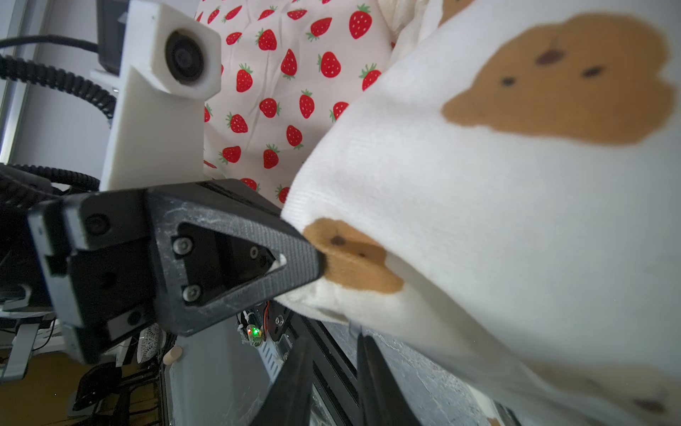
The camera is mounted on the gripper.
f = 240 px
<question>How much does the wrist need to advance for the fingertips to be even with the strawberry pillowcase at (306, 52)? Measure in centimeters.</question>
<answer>16.4 cm</answer>
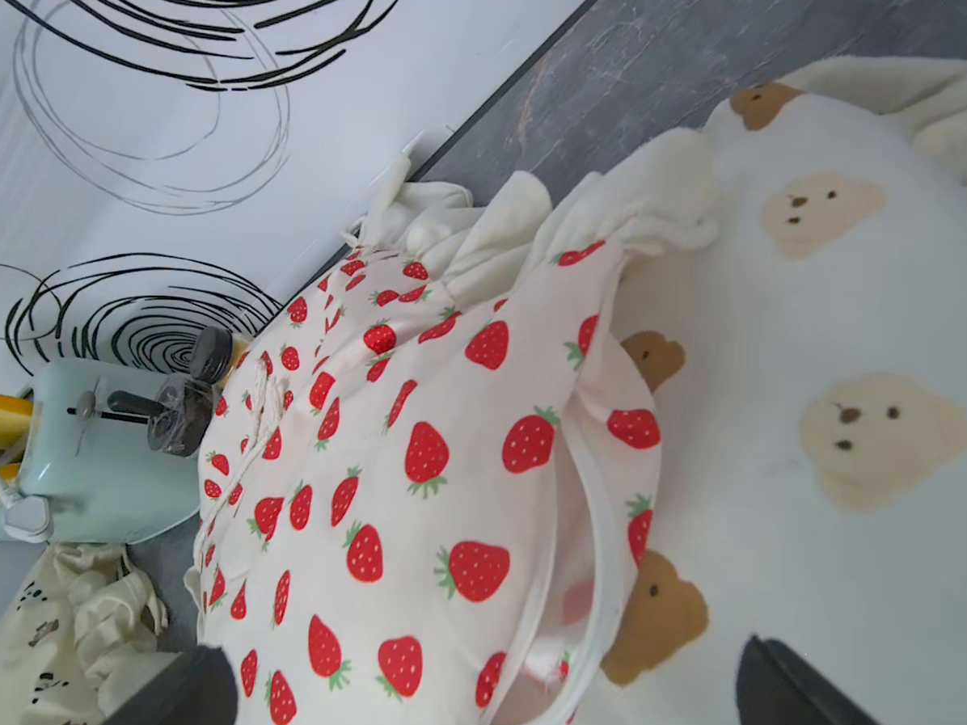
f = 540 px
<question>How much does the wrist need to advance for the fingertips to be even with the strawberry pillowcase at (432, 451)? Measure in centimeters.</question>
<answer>7.4 cm</answer>
